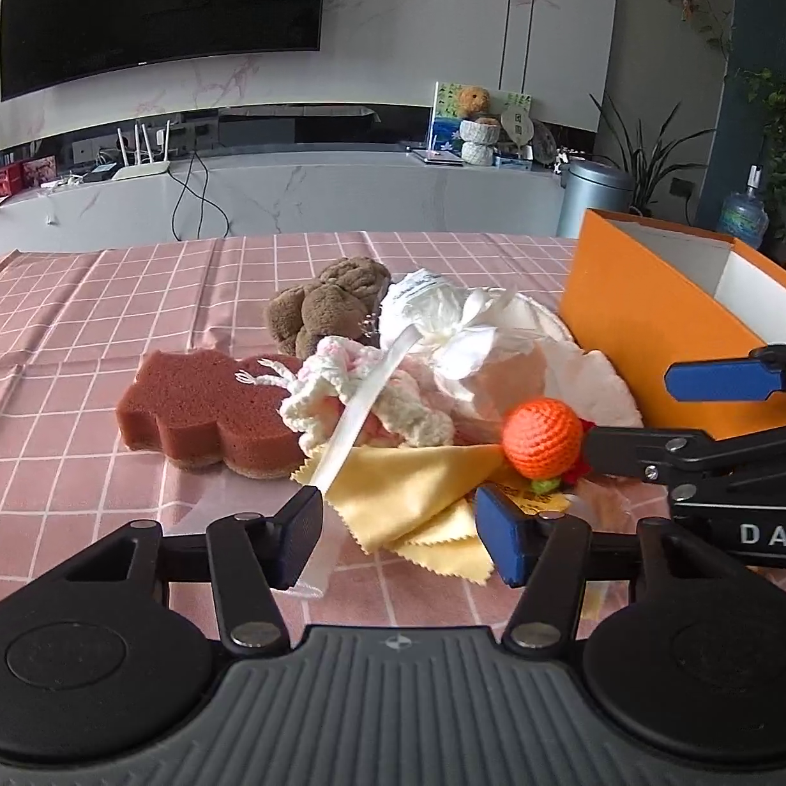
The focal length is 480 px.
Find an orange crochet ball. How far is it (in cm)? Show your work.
Pixel: (544, 437)
Opposite edges: (533, 481), (549, 397)
Size in pixels = √((549 - 533)² + (481 - 397)²) = 86 px
Actual size ≈ 4.2 cm
Distance from the camera = focal length · actual size / size in pixels = 480 · 4.2 / 86 = 23.4 cm
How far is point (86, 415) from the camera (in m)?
0.283
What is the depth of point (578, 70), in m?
1.533
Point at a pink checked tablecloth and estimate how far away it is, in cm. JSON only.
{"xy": [45, 352], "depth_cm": 33.7}
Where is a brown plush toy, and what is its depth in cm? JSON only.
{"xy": [332, 304], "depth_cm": 30.8}
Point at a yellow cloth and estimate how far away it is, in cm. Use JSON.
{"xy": [415, 499], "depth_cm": 21.1}
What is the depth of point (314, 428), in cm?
21.9
